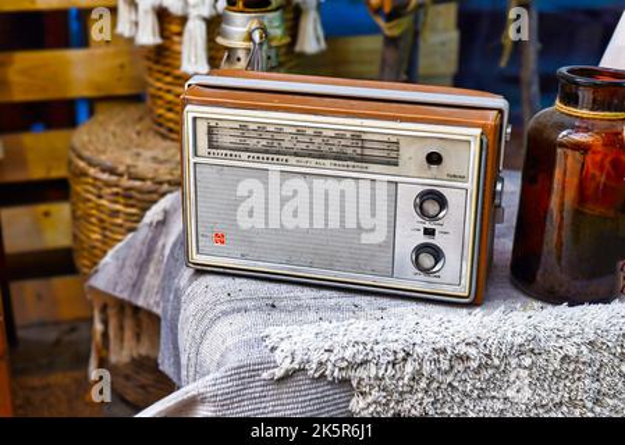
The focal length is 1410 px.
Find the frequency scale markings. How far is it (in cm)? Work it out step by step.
Pixel: (304, 142)
Edge pixels: (208, 134), (398, 150)
Apparent size = sqrt((398 - 208)**2 + (150 - 134)**2) = 191 px
True size ~ 16.2 cm
Distance from the camera = focal length * true size / apparent size = 1410 * 16.2 / 191 = 119.6 cm
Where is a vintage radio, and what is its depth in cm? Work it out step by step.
Pixel: (343, 182)
Edge pixels: (184, 160), (499, 202)
Apparent size = sqrt((499 - 184)**2 + (202 - 160)**2) = 318 px
True size ~ 27.0 cm
Distance from the camera = focal length * true size / apparent size = 1410 * 27.0 / 318 = 119.7 cm
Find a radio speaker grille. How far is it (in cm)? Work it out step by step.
Pixel: (290, 244)
Edge pixels: (196, 203), (393, 239)
Apparent size = sqrt((393 - 196)**2 + (239 - 203)**2) = 200 px
True size ~ 17.3 cm
Distance from the camera = focal length * true size / apparent size = 1410 * 17.3 / 200 = 122.0 cm
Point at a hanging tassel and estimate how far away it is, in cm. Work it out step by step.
Pixel: (195, 46)
Edge pixels: (195, 15), (195, 73)
Apparent size = 73 - 15 = 58 px
True size ~ 6.5 cm
Distance from the camera = focal length * true size / apparent size = 1410 * 6.5 / 58 = 158.0 cm
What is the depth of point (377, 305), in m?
1.212
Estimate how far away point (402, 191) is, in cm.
119.1
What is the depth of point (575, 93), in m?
1.183
